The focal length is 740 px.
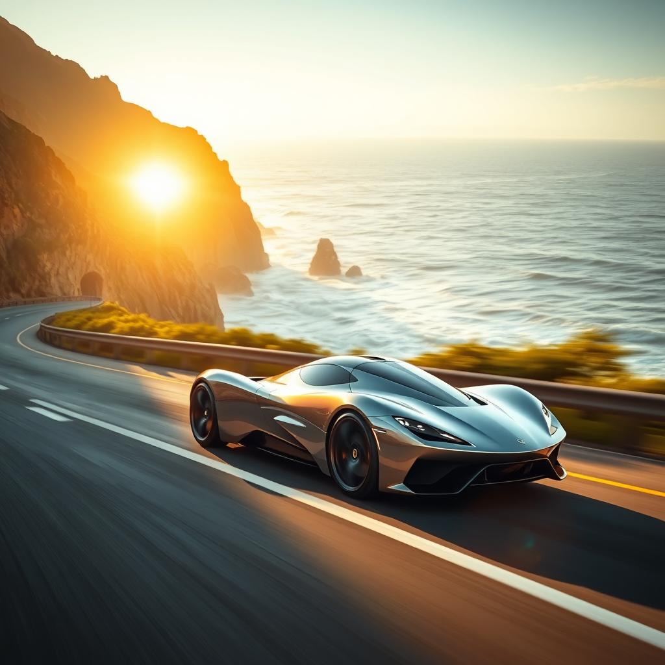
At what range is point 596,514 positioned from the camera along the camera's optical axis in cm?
536

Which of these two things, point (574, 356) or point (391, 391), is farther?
point (574, 356)

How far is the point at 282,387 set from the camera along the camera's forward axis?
262 inches

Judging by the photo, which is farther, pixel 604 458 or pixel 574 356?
pixel 574 356

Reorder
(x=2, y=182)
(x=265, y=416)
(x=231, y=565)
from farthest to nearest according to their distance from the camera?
(x=2, y=182) > (x=265, y=416) > (x=231, y=565)

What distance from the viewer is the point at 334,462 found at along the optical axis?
5926 millimetres

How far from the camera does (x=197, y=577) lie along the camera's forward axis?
166 inches

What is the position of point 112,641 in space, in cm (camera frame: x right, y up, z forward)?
(-103, -145, 345)

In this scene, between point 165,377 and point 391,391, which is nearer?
point 391,391

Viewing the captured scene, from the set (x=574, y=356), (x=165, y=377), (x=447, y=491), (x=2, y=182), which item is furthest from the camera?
(x=2, y=182)

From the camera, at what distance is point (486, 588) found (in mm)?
3961

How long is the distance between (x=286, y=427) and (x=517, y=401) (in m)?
1.98

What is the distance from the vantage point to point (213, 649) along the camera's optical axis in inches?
131

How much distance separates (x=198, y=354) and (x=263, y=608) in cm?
1283

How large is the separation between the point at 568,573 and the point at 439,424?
4.66 ft

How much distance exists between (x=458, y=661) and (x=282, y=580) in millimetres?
1294

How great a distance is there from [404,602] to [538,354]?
24.9 ft

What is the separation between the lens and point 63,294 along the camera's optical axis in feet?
237

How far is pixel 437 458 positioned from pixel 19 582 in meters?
2.72

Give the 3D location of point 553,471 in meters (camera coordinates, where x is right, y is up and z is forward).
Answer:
(1.63, -1.02, 5.45)

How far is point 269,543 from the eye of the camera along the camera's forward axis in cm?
479

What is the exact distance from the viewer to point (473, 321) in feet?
196

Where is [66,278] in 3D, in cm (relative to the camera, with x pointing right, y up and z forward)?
(-2630, 536, 7294)
